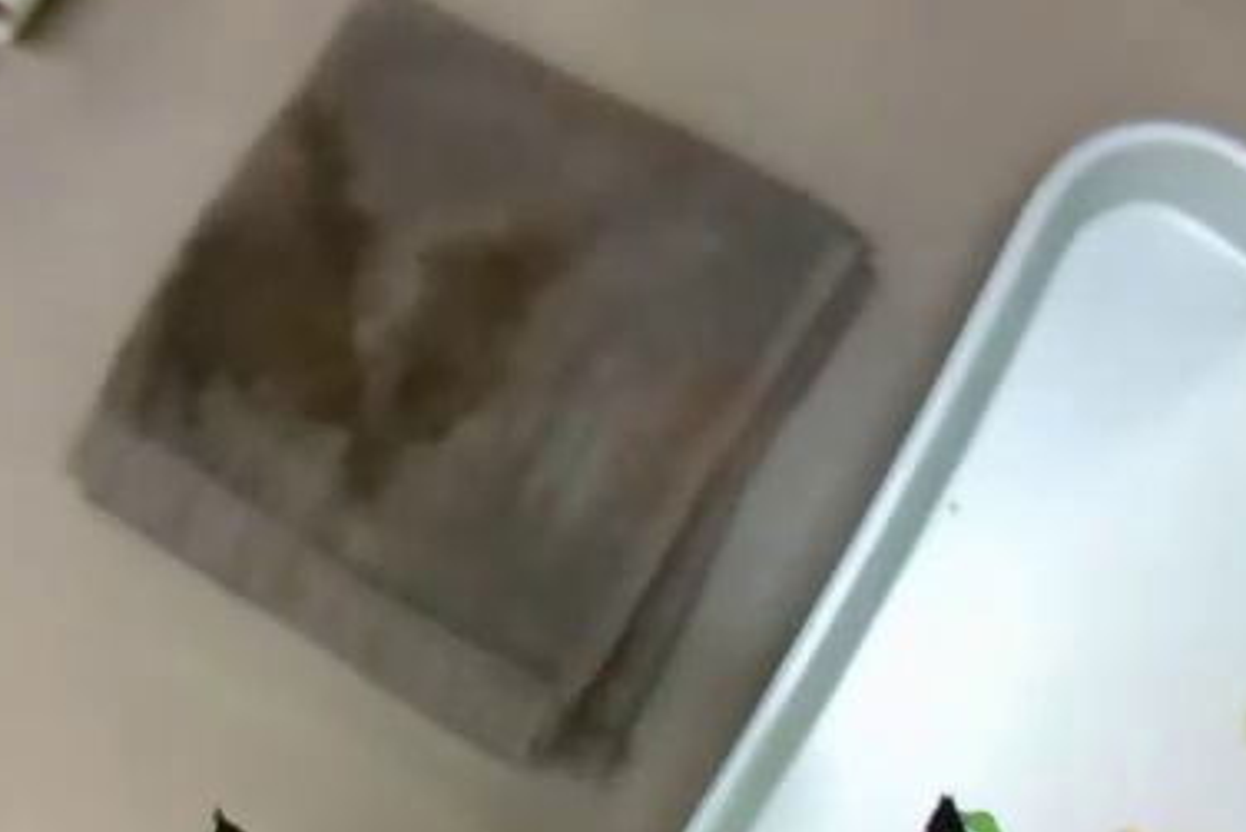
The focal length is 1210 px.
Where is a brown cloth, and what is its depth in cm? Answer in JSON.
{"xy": [458, 353], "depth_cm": 31.7}
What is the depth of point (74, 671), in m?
0.346
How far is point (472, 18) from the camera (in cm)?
33.2
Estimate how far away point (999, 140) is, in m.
0.291
